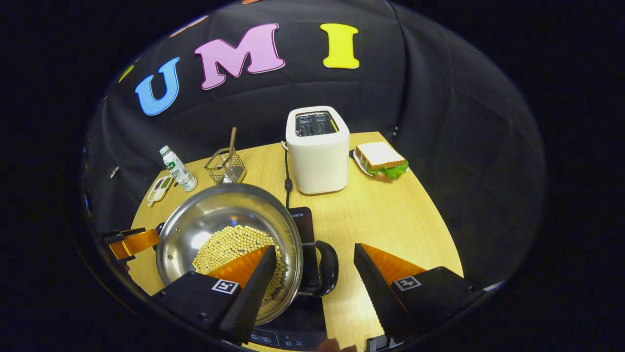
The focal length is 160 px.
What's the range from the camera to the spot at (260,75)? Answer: 491 mm
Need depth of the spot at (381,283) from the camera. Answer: 72 mm
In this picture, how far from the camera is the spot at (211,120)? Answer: 585 mm
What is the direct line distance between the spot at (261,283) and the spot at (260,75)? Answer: 726 mm
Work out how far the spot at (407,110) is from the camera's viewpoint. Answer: 645 mm
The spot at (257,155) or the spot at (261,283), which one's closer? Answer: the spot at (261,283)
